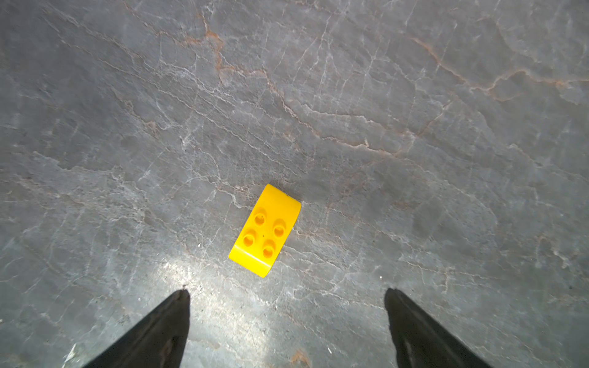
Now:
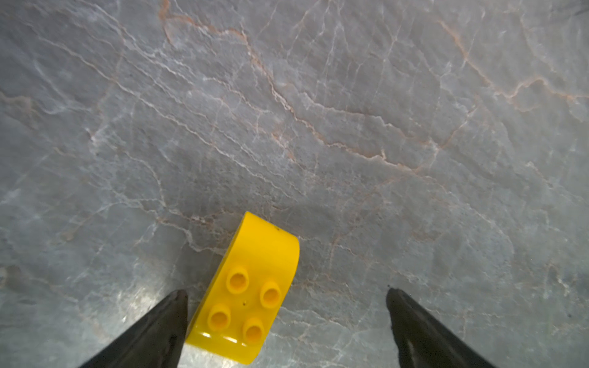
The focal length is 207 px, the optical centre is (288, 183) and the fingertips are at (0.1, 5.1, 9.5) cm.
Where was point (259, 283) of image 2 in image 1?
[272, 223]
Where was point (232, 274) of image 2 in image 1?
[256, 216]
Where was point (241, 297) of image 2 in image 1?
[261, 230]
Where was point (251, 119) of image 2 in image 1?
[270, 124]
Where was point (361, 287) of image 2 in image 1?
[351, 240]
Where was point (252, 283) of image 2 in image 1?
[268, 223]
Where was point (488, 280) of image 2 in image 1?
[469, 245]
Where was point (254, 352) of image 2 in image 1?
[267, 267]
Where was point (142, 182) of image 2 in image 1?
[208, 165]
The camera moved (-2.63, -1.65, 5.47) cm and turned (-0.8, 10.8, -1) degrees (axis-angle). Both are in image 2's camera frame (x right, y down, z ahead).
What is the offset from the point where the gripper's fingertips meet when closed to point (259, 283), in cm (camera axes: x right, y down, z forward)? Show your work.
In image 1: (272, 223)
Lens distortion: small
Without the rotation = (272, 223) rotated by (0.8, -10.8, 1) degrees = (231, 221)
Parallax in y = 221 - 283 = -62 px
Pixels from centre = 221 - 183 = 38 px
Depth = (focal length * move down - pixels from centre * move ahead) / parallax = (207 * (-1.65) - 38 * 5.47) / (-62) = (-341.55 - 207.86) / (-62) = -549.41 / (-62) = 8.9 cm
Right of the camera ≈ -1.2 cm
Down from the camera ≈ 4.0 cm
Offset = (right, down, depth) - fingertips = (-1.2, 4.0, 8.9) - (0.1, 5.1, 9.5) = (-1.3, -1.1, -0.6) cm
Between the fingers? maybe
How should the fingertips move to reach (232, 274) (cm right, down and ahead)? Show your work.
In image 1: (256, 216)
Lens distortion: small
Without the rotation = (256, 216) rotated by (0.8, -10.8, 1) degrees = (214, 214)
Parallax in y = 214 - 274 = -60 px
Pixels from centre = 214 - 183 = 31 px
Depth = (focal length * move down - pixels from centre * move ahead) / parallax = (207 * (-1.65) - 31 * 5.47) / (-60) = (-341.55 - 169.57) / (-60) = -511.12 / (-60) = 8.5 cm
Right of the camera ≈ -2.3 cm
Down from the camera ≈ 3.5 cm
Offset = (right, down, depth) - fingertips = (-2.3, 3.5, 8.5) - (0.1, 5.1, 9.5) = (-2.4, -1.6, -1.0) cm
Between the fingers? no
